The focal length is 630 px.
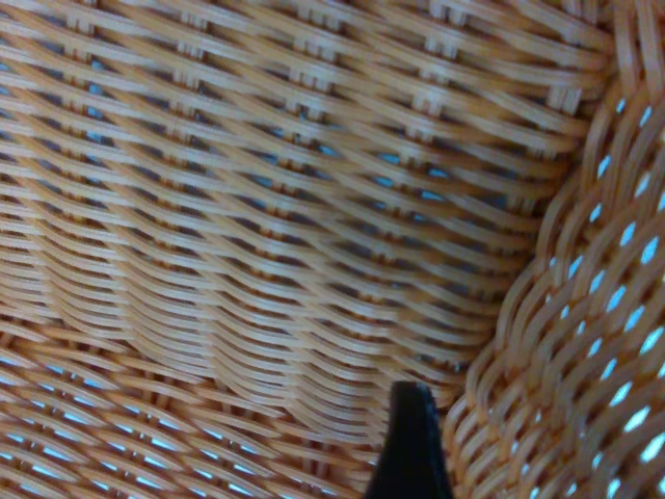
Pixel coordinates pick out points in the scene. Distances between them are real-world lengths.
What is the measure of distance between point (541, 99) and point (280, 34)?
59 millimetres

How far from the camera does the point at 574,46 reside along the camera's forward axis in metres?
0.130

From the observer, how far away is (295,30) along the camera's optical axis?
0.458 ft

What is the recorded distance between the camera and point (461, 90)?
0.451ft

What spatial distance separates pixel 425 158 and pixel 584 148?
0.034 meters

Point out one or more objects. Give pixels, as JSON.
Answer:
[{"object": "brown weave", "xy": [260, 208]}]

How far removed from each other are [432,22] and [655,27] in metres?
0.043

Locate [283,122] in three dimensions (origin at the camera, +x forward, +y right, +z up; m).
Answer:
(0.151, -0.010, 0.032)

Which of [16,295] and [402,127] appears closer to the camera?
[402,127]

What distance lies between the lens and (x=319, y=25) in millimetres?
138

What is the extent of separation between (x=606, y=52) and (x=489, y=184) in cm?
3.6

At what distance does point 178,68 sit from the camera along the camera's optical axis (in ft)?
0.493

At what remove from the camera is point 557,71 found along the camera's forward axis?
5.20 inches

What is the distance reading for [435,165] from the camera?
14.8 cm

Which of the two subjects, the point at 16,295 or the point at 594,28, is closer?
the point at 594,28

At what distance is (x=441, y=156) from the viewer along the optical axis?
0.146m

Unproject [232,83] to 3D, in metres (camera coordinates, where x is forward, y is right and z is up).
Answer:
(0.149, -0.022, 0.040)

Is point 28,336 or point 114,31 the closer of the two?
point 114,31
